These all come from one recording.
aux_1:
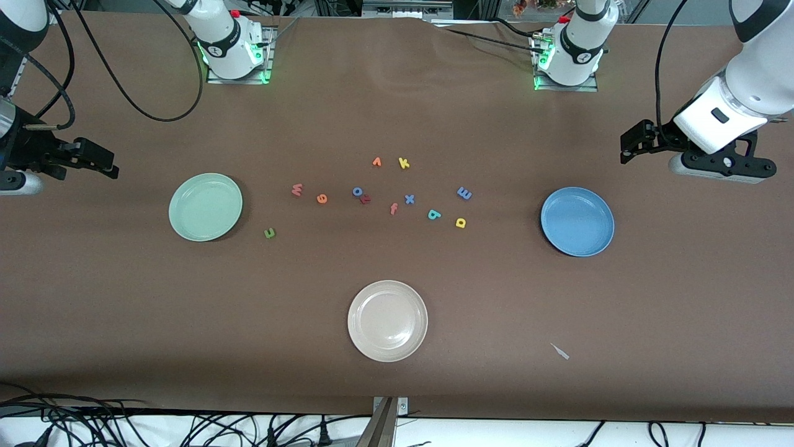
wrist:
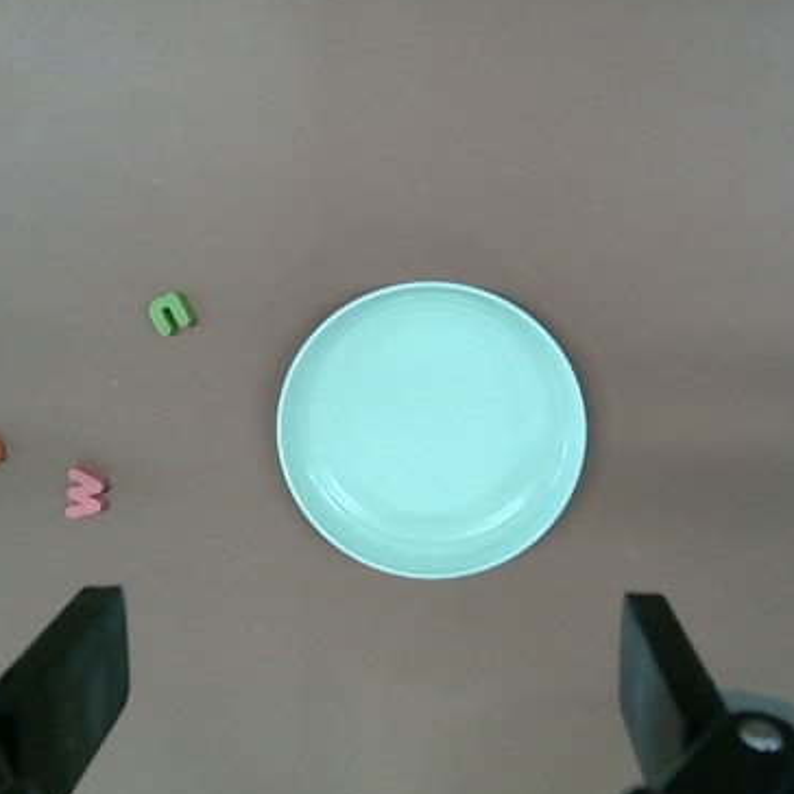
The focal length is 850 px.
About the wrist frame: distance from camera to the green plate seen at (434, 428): 56 centimeters.
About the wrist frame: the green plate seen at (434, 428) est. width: 20 centimeters.
